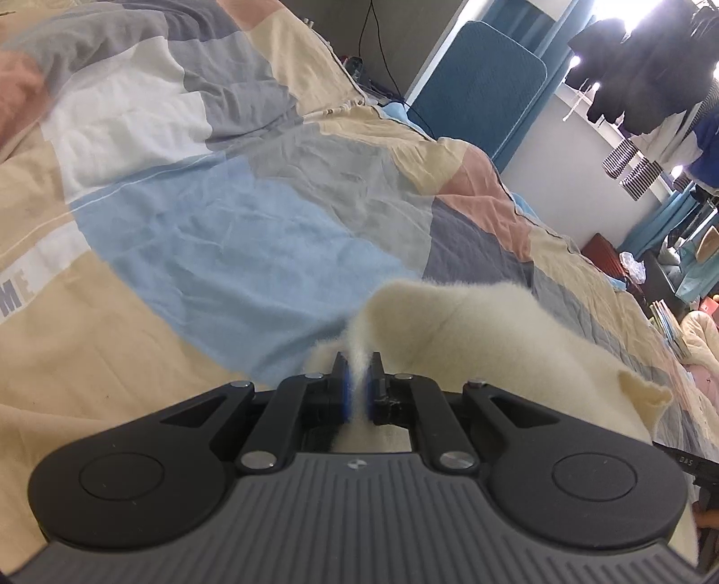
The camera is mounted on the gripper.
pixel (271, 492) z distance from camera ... 5.0 cm.
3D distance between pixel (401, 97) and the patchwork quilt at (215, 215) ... 107.0 cm.
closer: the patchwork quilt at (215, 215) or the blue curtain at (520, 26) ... The patchwork quilt.
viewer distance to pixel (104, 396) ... 11.2 cm.
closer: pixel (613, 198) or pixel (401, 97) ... Pixel (401, 97).
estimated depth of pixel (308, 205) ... 27.0 cm.
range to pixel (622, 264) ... 148.1 cm.
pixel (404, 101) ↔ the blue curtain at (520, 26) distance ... 103.1 cm.
